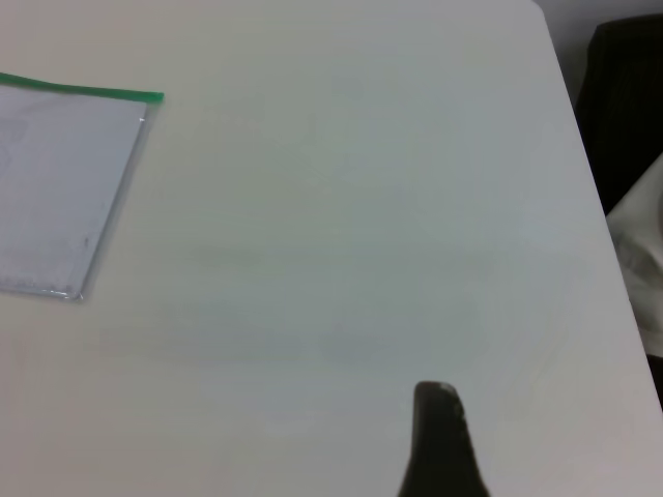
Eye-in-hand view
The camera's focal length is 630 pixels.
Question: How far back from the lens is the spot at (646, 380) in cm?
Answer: 49.0 cm

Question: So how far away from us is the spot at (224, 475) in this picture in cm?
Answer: 44.2 cm

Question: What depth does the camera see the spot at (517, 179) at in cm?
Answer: 59.1 cm

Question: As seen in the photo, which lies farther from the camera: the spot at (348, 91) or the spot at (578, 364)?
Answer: The spot at (348, 91)

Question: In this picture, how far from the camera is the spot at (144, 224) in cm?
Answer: 54.8 cm

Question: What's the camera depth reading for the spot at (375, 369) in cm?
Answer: 48.5 cm

